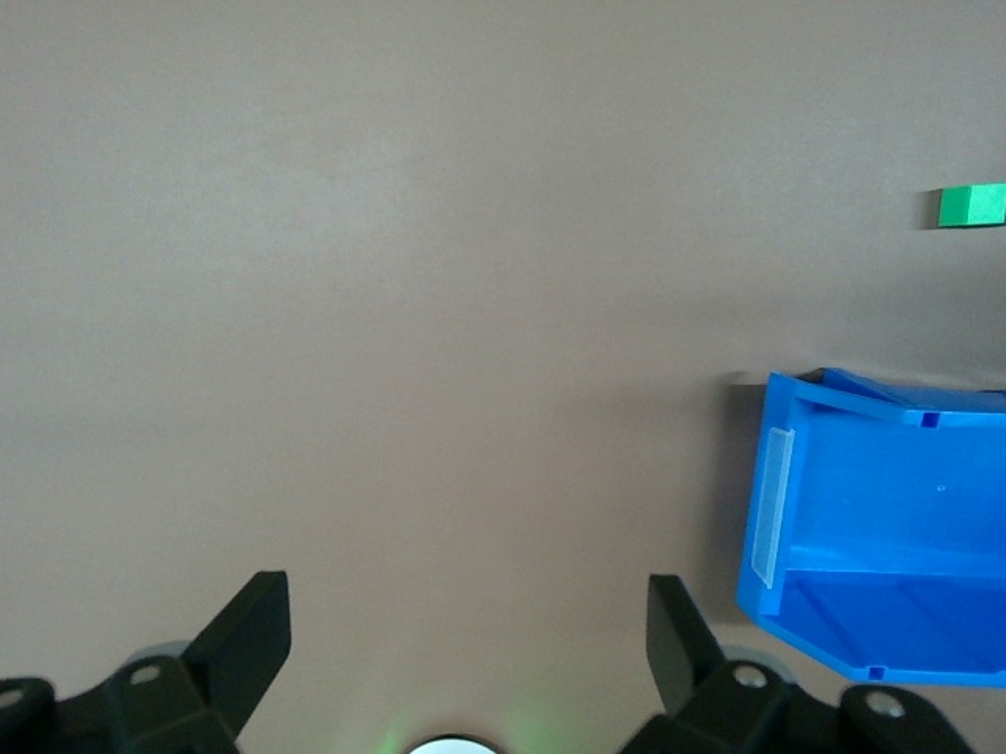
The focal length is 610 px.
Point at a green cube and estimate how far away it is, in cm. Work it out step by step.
Location: (972, 206)
Opposite edges: (971, 186), (971, 226)
Size in the image = 226 - 186 = 40 px
Real size ~ 3.4 cm
Depth = focal length * real size / size in the image = 610 * 3.4 / 40 = 51.9 cm
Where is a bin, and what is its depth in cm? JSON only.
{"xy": [832, 473], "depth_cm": 61.4}
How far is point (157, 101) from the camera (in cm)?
55.3
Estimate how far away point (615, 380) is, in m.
0.599
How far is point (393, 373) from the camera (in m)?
0.603
